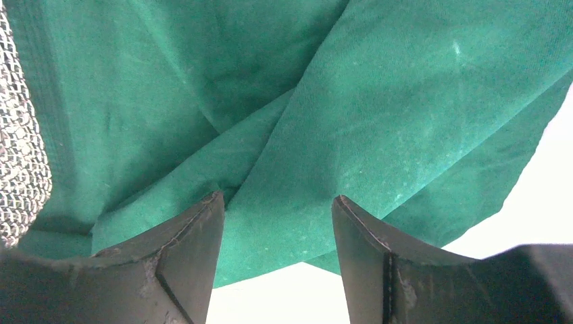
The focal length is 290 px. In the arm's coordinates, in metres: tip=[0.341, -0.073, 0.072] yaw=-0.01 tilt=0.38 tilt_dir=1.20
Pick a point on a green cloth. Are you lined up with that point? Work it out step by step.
Green cloth: at (283, 102)
Going straight down, the gripper lands at: (276, 198)
Offset right in the image: about 0.007 m
Offset up in the image: about 0.044 m
Image right, in the arm's axes = (cos(yaw), sin(yaw)) = (cos(-0.01), sin(-0.01)) = (1.000, -0.010)
Image up, in the arm's axes = (-sin(yaw), cos(yaw)) = (0.010, 1.000)
Move = offset right * image right + offset up * image up = 0.007 * (1.000, -0.010) + 0.044 * (0.010, 1.000) = (0.007, 0.044) m
New position = tip + move = (0.341, -0.073) + (0.007, 0.044) = (0.348, -0.029) m
Length of the move = sqrt(0.007^2 + 0.044^2) = 0.045 m
Lined up (within 0.02 m)? 0.045 >= 0.02, so no
